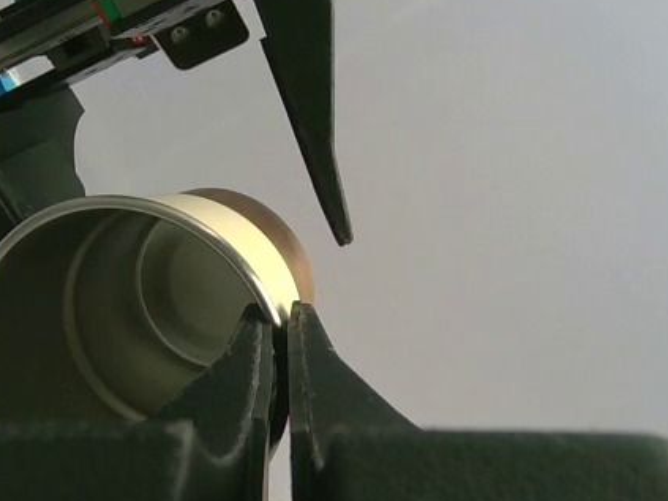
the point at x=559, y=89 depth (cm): 57.4
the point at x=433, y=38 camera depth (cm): 58.2
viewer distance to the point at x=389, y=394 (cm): 64.0
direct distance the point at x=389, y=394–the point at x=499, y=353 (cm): 11.7
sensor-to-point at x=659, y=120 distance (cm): 56.5
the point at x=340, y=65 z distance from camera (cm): 59.8
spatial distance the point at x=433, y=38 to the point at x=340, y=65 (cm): 9.0
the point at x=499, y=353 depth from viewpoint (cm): 61.6
